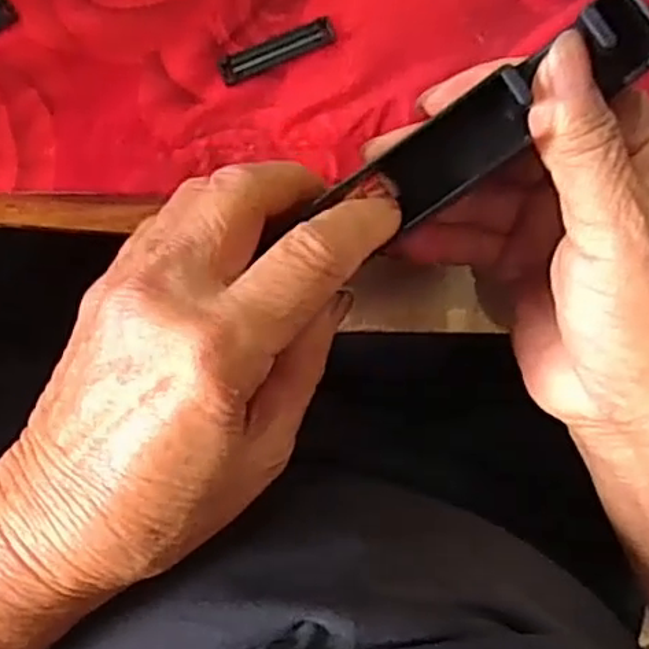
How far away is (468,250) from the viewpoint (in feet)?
0.956

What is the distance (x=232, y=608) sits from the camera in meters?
0.228

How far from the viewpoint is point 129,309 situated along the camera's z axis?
20.2 cm

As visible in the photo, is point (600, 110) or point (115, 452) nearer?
point (115, 452)

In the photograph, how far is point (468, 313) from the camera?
13.30 inches

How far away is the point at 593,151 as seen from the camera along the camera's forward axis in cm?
23.9

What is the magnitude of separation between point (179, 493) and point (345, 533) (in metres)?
0.072

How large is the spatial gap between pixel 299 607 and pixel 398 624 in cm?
3.0

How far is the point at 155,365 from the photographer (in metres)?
0.198

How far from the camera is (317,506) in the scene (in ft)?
0.902

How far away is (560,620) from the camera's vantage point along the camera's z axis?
0.864ft

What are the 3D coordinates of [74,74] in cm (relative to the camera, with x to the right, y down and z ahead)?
(-9.8, -9.7, 29.3)

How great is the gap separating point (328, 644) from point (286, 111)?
0.637 feet

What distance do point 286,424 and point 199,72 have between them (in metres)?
0.149

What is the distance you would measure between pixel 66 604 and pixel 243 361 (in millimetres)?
88

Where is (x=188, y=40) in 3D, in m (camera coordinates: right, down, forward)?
(-0.055, -0.110, 0.300)

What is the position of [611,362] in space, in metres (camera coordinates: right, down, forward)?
(0.082, 0.012, 0.245)

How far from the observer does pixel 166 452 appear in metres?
0.202

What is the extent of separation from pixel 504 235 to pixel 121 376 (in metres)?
0.153

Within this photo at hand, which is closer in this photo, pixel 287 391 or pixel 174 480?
pixel 174 480
